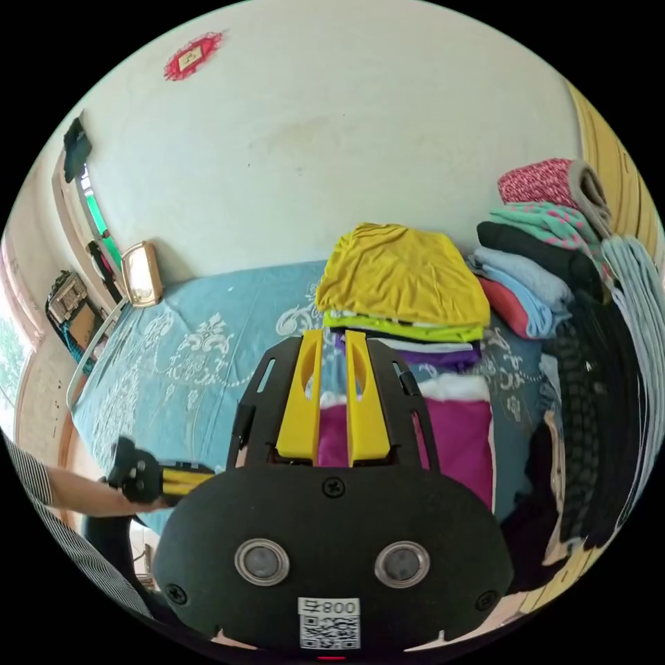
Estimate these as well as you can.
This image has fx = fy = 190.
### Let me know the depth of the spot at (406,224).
Depth: 23.0 in.

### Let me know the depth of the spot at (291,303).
Depth: 23.4 in.

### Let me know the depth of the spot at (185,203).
Depth: 21.5 in.

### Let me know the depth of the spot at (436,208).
Depth: 20.4 in.

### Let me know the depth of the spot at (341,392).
Depth: 15.4 in.

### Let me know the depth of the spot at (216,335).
Depth: 21.9 in.

